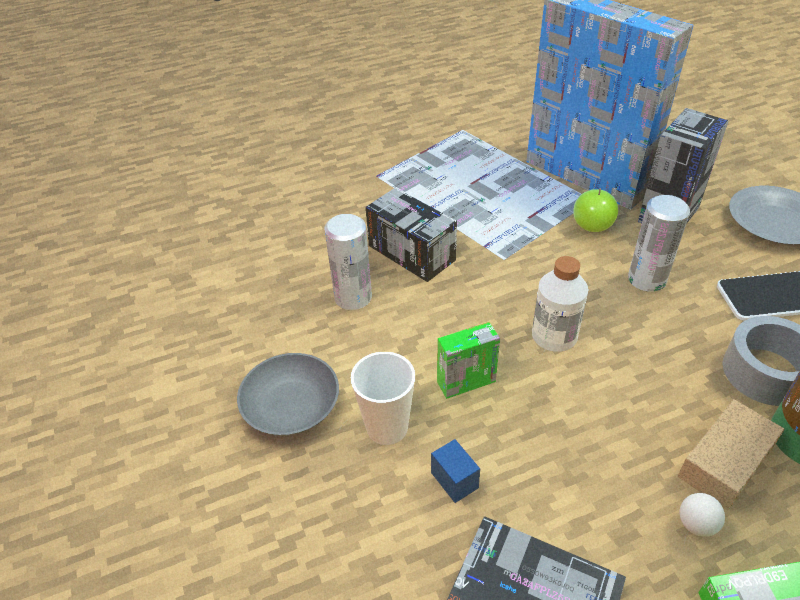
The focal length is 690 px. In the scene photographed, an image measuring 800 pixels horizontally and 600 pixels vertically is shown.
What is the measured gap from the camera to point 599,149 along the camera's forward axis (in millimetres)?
1081

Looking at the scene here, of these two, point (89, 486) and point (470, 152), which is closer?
point (89, 486)

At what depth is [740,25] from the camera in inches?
61.02

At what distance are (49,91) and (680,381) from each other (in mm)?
1336

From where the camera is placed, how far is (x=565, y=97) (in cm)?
107.3

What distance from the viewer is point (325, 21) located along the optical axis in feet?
5.380

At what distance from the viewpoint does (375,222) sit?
1.011 meters

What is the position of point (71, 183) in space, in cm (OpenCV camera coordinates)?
(-57.1, -20.2, 120.7)

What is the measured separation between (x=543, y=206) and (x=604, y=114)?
16.7 centimetres

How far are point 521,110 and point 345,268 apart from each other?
610 millimetres

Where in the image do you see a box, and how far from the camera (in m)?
(604, 93), 1.020 m

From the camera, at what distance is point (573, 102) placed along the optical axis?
1.068m

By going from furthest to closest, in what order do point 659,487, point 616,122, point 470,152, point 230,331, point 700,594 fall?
point 470,152
point 616,122
point 230,331
point 659,487
point 700,594

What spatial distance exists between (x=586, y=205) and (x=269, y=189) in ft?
1.705

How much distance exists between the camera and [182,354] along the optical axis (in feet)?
3.018

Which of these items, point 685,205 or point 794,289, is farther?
point 794,289

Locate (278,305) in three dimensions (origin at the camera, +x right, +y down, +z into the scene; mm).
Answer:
(-171, 8, 978)

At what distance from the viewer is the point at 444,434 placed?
0.818 m
